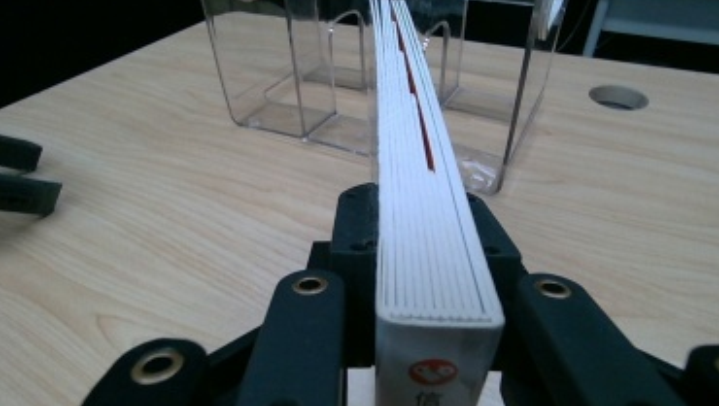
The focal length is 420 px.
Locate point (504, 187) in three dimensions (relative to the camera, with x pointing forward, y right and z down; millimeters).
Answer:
(292, 101, -11)

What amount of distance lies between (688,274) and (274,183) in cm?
26.5

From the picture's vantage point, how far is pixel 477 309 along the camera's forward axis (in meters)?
0.063

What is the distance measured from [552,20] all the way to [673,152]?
14.7 centimetres

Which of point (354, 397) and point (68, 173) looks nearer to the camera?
point (354, 397)

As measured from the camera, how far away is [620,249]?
242mm

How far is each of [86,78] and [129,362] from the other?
0.534m

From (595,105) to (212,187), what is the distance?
1.091 feet

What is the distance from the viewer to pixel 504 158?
0.265m

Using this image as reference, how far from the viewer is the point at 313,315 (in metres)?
0.066

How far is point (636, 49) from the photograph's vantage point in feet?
5.864

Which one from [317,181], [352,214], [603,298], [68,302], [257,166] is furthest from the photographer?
[257,166]

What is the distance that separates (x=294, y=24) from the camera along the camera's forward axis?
0.291m

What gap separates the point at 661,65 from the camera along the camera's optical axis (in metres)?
1.756

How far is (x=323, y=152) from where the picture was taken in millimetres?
341

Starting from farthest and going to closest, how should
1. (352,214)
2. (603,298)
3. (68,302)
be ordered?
(68,302) → (603,298) → (352,214)

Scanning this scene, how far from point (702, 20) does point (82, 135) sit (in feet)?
6.075

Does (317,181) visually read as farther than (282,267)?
Yes

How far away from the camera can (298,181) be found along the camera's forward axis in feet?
1.027

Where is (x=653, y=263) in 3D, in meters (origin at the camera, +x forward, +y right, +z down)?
(0.233, 0.167, 0.034)

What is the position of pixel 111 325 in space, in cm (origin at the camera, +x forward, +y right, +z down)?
(22.8, -13.2, 6.6)

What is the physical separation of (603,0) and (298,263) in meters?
1.730

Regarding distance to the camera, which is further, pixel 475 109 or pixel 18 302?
pixel 475 109
